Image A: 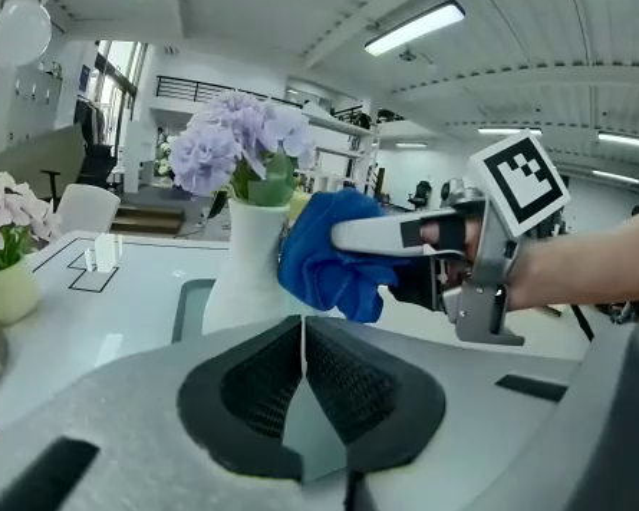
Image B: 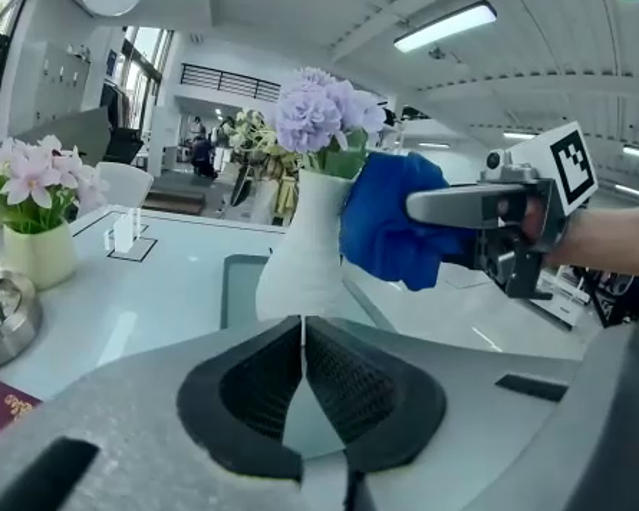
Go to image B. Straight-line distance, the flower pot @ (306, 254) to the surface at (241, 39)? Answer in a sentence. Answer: In the real scene, the flower pot @ (306, 254) and the surface at (241, 39) are separated by 12.0 feet, point to point.
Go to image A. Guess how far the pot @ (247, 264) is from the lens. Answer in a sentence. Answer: The range from the camera to the pot @ (247, 264) is 0.7 feet.
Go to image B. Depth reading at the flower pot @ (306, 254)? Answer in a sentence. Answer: The flower pot @ (306, 254) appears at a camera distance of 0.7 feet.
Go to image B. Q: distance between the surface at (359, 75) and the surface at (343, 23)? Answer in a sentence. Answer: The surface at (343, 23) lies at a distance from the surface at (359, 75) of about 3.6 feet.
